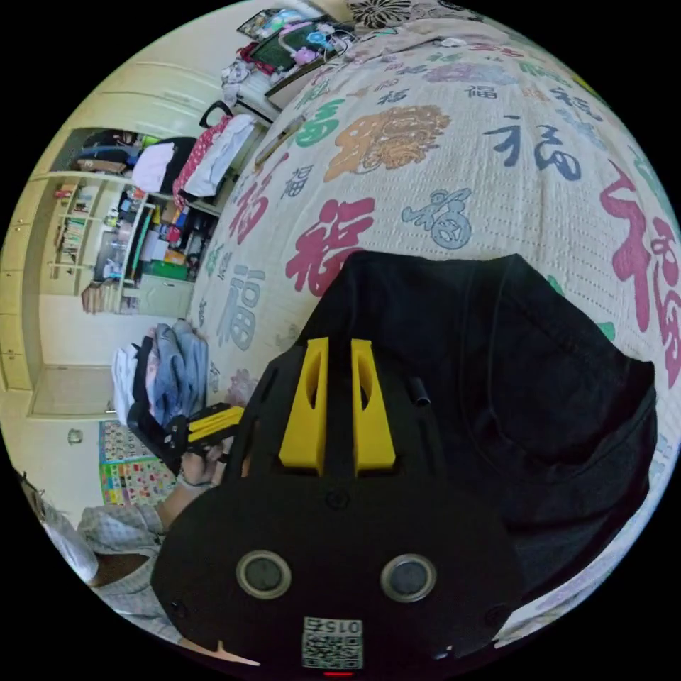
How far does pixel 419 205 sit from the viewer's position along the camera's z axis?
0.124 metres

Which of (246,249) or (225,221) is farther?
(225,221)

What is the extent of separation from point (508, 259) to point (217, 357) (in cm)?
38.9

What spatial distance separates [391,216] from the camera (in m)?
0.138

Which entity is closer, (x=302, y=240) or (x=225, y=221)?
(x=302, y=240)

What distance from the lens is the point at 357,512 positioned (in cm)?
4.1

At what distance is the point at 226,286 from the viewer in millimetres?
304

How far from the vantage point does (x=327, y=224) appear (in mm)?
177

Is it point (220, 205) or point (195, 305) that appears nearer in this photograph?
point (195, 305)

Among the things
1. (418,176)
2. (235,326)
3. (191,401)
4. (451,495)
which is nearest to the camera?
(451,495)

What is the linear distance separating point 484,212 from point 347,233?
114 millimetres

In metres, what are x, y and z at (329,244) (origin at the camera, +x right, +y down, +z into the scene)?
(-0.011, -0.095, 0.173)

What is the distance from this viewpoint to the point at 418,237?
0.410ft

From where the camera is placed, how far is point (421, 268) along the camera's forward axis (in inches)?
4.83

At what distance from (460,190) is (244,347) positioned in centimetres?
28.7

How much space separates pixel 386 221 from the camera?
140 millimetres

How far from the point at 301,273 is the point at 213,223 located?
2.025m

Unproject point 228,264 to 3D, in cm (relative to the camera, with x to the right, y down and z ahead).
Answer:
(-20.9, -15.0, 31.4)

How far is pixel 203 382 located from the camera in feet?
1.126

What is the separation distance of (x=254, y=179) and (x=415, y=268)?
421mm

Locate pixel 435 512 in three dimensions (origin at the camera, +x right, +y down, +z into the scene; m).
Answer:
(0.026, 0.045, 0.039)

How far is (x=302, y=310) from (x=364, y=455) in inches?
5.98

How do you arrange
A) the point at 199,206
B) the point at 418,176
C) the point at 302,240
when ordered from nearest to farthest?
the point at 418,176 → the point at 302,240 → the point at 199,206
